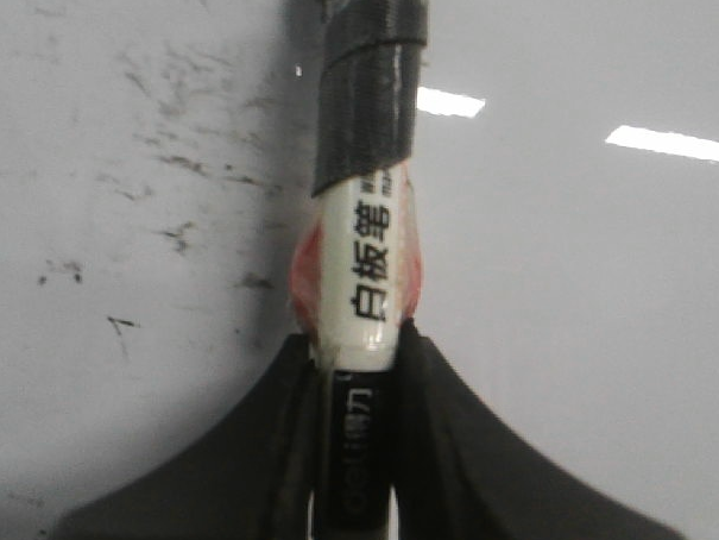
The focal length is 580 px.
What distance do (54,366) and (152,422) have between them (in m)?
0.025

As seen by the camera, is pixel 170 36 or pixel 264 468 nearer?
pixel 264 468

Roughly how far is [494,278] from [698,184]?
0.061 metres

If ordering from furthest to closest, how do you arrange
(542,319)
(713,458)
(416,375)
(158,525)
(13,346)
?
(713,458), (542,319), (13,346), (416,375), (158,525)

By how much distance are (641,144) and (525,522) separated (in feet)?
0.383

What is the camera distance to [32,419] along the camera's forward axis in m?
0.132

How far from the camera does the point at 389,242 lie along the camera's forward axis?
109 mm

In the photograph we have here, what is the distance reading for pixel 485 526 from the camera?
64mm

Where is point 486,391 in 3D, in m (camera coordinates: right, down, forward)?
(0.033, 0.032, 0.155)

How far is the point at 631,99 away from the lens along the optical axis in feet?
0.471

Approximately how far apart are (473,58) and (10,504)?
0.147 metres

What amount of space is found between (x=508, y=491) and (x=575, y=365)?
0.326 ft

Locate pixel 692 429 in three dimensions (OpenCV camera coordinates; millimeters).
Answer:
(97, 47, 174)

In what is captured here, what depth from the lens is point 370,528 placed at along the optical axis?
0.111 m

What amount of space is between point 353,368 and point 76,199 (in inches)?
2.68

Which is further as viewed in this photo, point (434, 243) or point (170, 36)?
point (434, 243)

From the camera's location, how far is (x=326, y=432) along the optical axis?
109 millimetres

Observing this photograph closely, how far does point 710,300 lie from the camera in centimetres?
16.4

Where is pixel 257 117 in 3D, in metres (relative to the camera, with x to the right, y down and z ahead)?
(-0.022, -0.033, 0.126)

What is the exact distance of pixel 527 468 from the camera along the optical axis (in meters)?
0.076

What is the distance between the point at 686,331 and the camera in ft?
0.541

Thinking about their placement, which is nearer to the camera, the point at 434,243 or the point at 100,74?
the point at 100,74

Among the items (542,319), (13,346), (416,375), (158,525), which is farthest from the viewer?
(542,319)
